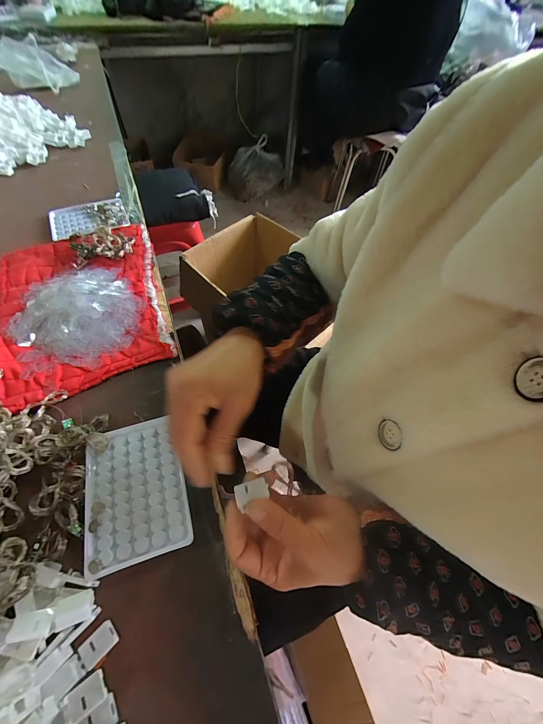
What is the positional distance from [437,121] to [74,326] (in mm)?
446

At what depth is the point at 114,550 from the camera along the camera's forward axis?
0.249m

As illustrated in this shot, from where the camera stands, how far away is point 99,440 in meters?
0.294

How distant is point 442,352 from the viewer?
185 mm

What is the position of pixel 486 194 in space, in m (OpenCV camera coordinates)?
(0.137, -0.107, 0.171)

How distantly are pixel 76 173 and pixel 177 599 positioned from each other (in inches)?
31.13

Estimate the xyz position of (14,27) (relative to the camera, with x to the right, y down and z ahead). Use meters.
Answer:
(-0.988, -1.288, 1.037)

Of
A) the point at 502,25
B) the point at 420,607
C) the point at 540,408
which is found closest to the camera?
the point at 540,408

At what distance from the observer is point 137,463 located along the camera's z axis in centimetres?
28.7

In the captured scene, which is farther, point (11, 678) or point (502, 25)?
point (502, 25)

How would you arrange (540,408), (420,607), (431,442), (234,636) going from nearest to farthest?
(540,408)
(431,442)
(420,607)
(234,636)

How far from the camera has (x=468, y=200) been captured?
180 mm

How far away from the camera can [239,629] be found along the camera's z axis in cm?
24.0

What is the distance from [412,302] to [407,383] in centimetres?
6.0

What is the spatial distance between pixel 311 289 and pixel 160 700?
398 mm

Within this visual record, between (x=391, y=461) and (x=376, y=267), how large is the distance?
16.1 centimetres

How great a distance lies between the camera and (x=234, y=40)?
1319mm

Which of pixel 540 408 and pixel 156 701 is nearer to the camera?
pixel 540 408

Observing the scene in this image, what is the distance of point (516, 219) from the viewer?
13.3 cm

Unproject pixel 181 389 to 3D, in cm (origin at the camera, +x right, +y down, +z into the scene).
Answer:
(-6.9, 2.1, 20.8)

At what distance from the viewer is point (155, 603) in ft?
0.807

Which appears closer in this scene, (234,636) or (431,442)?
(431,442)

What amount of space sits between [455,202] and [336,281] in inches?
5.19
